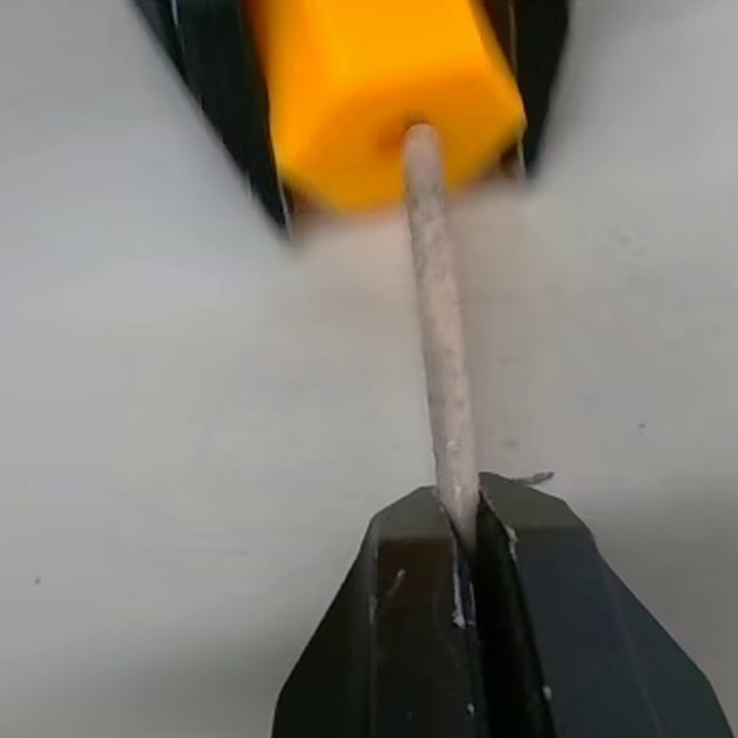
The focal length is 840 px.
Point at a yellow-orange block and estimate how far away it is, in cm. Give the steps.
Position in the image: (370, 24)
Edge pixels: (266, 82), (494, 40)
Span in the image = √((494 − 266)² + (82 − 40)²) = 232 px
Actual span ≈ 2.7 cm
Distance = focal length × actual span / span in the image = 840 × 2.7 / 232 = 9.8 cm
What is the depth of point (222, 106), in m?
0.101
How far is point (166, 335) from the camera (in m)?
0.112
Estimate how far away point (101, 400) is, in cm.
11.1
